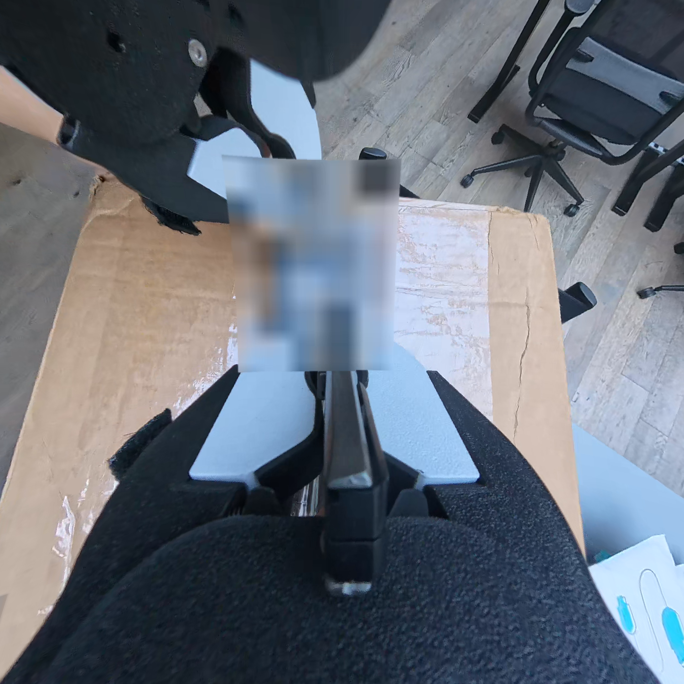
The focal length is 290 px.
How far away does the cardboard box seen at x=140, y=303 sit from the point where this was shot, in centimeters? 17.0 cm
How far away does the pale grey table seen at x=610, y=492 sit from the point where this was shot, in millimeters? 520 mm
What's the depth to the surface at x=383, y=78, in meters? 1.831 m
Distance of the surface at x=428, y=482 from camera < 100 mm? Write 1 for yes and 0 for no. 1
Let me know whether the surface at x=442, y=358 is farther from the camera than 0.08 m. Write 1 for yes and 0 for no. 1
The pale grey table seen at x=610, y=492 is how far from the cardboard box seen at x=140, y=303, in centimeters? 75.9 cm
